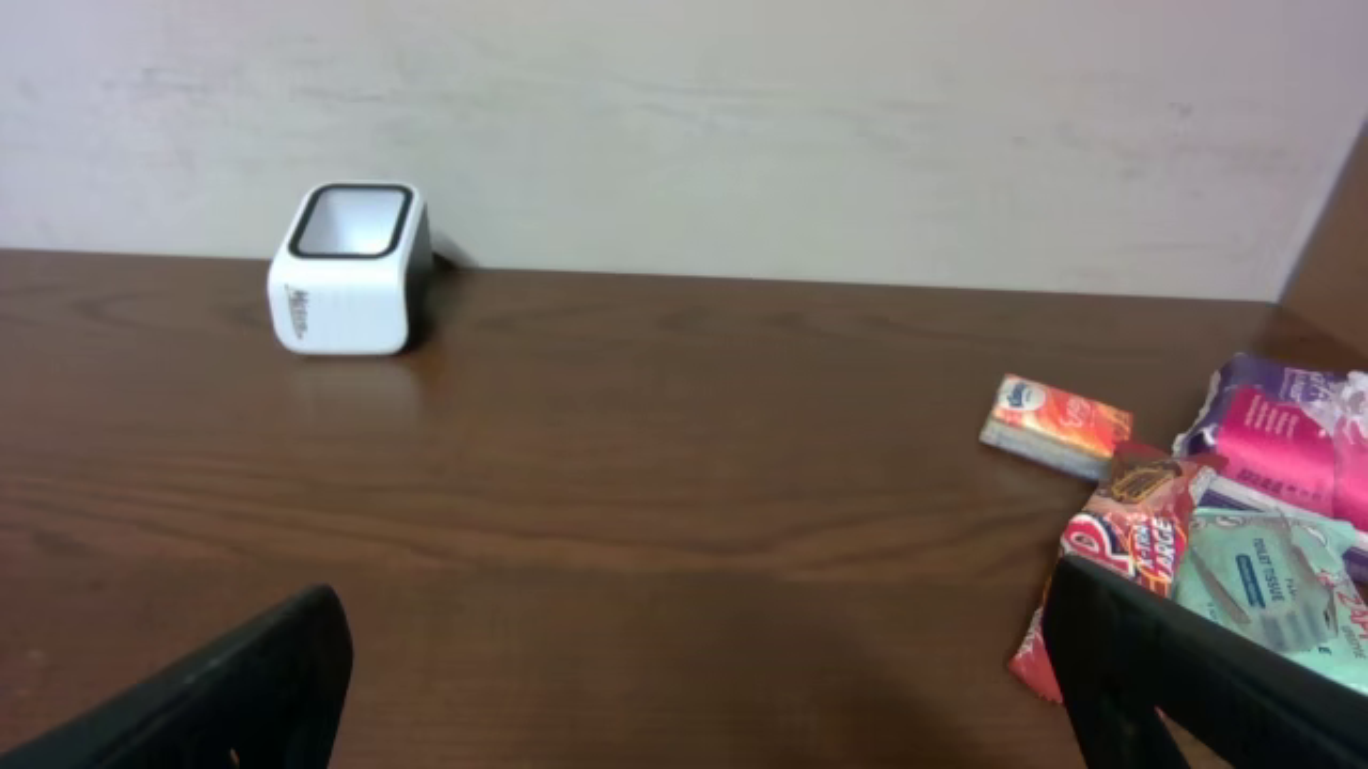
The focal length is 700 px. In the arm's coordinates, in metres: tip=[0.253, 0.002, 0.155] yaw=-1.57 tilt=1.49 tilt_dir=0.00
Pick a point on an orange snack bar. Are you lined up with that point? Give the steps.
Orange snack bar: at (1056, 428)
Spot straight below the gripper: below the image
Error right in the image ≈ 0.217 m
Error up in the image ≈ 0.263 m
Image right, in the arm's axes = (cos(yaw), sin(yaw)) = (cos(-1.57), sin(-1.57)) = (0.001, -1.000)
Image up, in the arm's axes = (-sin(yaw), cos(yaw)) = (1.000, 0.001)
Move = error right × image right + error up × image up = 0.217 × (0.001, -1.000) + 0.263 × (1.000, 0.001) = (0.263, -0.217) m
Target = tip + move = (0.253, 0.002) + (0.263, -0.217) = (0.516, -0.215) m
Length of the move = √(0.263² + (-0.217)²) = 0.341 m
Lined up (within 0.02 m)? 0.341 ≥ 0.02, so no
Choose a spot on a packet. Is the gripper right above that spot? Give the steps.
Packet: at (1127, 530)
Spot straight below the gripper: below the image
Error right in the image ≈ 0.214 m
Error up in the image ≈ 0.183 m
Image right, in the arm's axes = (cos(yaw), sin(yaw)) = (cos(-1.57), sin(-1.57)) = (0.001, -1.000)
Image up, in the arm's axes = (-sin(yaw), cos(yaw)) = (1.000, 0.001)
Move = error right × image right + error up × image up = 0.214 × (0.001, -1.000) + 0.183 × (1.000, 0.001) = (0.183, -0.214) m
Target = tip + move = (0.253, 0.002) + (0.183, -0.214) = (0.436, -0.212) m
Length of the move = √(0.183² + (-0.214)²) = 0.282 m
Lined up (within 0.02 m)? 0.282 ≥ 0.02, so no
